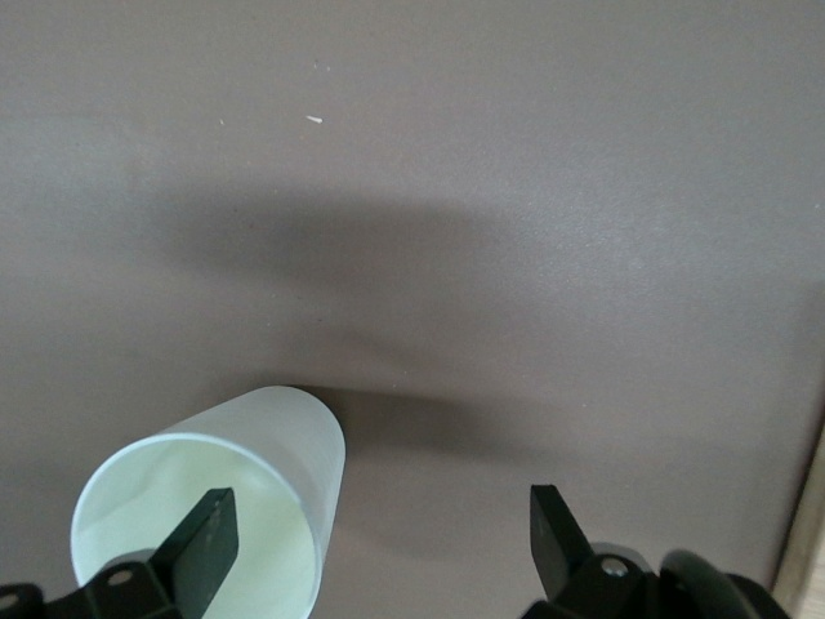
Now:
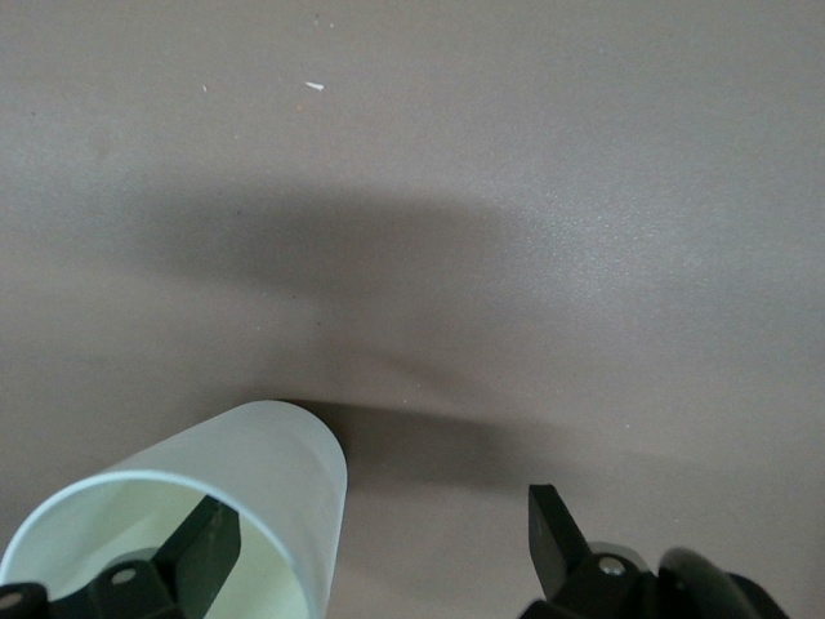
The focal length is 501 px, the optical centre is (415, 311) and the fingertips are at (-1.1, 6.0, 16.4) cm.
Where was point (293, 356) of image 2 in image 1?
[298, 348]
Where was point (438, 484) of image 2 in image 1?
[425, 455]
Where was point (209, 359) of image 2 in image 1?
[226, 351]
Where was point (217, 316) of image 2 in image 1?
[233, 314]
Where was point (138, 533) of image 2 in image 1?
[180, 484]
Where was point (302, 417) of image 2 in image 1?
[306, 401]
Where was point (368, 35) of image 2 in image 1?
[359, 77]
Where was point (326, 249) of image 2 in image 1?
[326, 256]
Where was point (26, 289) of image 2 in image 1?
[70, 293]
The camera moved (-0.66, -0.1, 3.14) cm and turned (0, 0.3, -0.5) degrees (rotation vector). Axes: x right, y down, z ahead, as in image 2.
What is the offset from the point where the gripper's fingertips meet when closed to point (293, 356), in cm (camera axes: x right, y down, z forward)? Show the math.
In image 1: (298, 348)
Lens distortion: small
Without the rotation = (298, 348) rotated by (0, -0.3, 0.5) degrees = (295, 347)
Parallax in y = 347 - 356 = -9 px, too small to triangulate
Estimated depth ≈ 18.4 cm
Right of the camera = (x - centre x) × depth / focal length = (293 - 415) × 18.4 / 501 = -4.5 cm
Down from the camera = (y - centre y) × depth / focal length = (356 - 311) × 18.4 / 501 = 1.7 cm
From the fingertips = (right, down, depth) - fingertips = (-4.5, 1.7, 18.4) - (-1.1, 6.0, 16.4) = (-3.4, -4.3, 2.0) cm
Between the fingers? no
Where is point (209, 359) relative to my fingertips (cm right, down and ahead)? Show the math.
In image 1: (226, 351)
Lens distortion: small
Without the rotation = (226, 351) rotated by (0, -0.3, 0.5) degrees = (223, 349)
Parallax in x = 223 - 209 = 14 px
Pixels from centre = 223 - 415 = -192 px
Depth = (focal length × move right - pixels from centre × move ahead) / parallax = (501 × (-0.66) - (-192) × 3.14) / 14 = (-330.66 - (-602.88)) / 14 = 272.22 / 14 = 19.4 cm
Right of the camera = (x - centre x) × depth / focal length = (209 - 415) × 19.4 / 501 = -8.0 cm
Down from the camera = (y - centre y) × depth / focal length = (359 - 311) × 19.4 / 501 = 1.9 cm
From the fingertips = (right, down, depth) - fingertips = (-8.0, 1.9, 19.4) - (-1.1, 6.0, 16.4) = (-6.9, -4.1, 3.0) cm
Between the fingers? no
